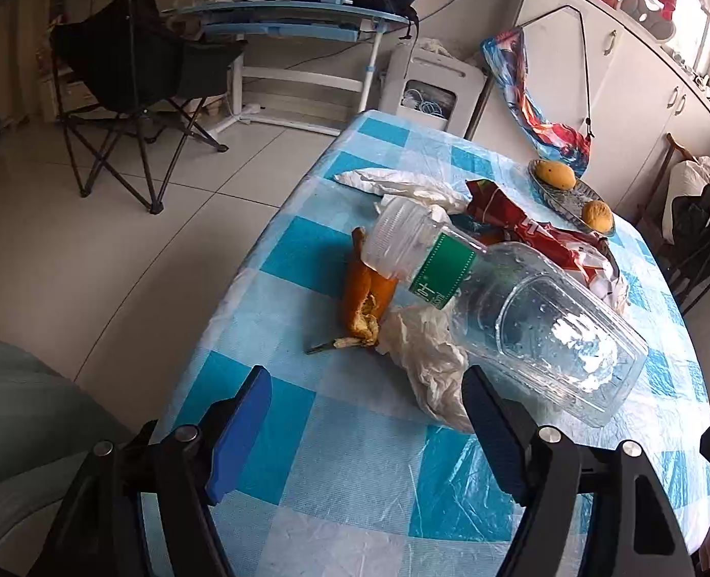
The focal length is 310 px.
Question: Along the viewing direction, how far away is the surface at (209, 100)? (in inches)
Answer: 43.2 in

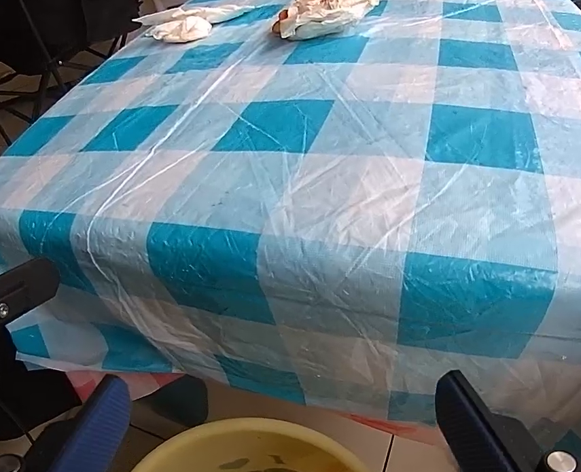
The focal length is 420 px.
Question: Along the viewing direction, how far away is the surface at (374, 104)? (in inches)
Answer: 8.6 in

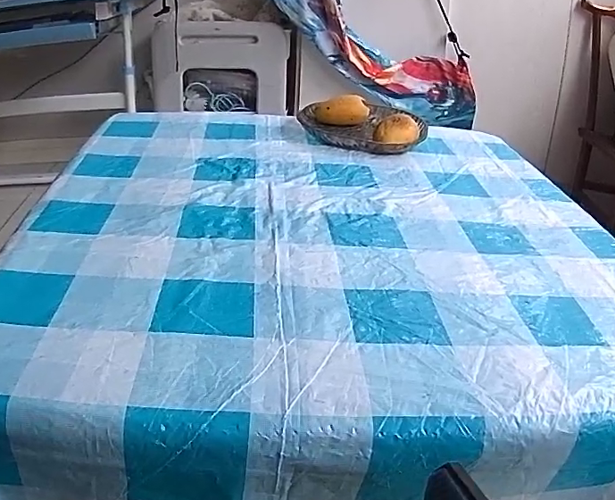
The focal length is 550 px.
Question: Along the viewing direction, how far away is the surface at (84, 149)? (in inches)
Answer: 20.1 in

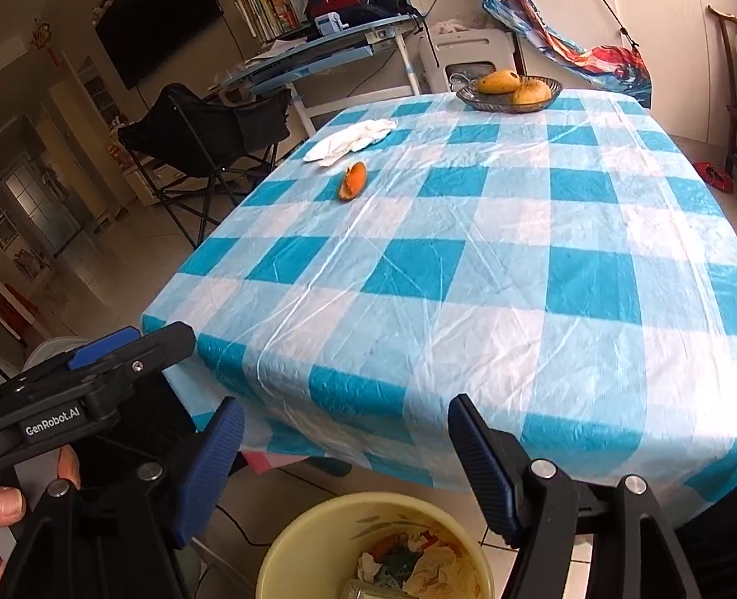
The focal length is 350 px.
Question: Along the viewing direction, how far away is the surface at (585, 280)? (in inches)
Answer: 6.3 in

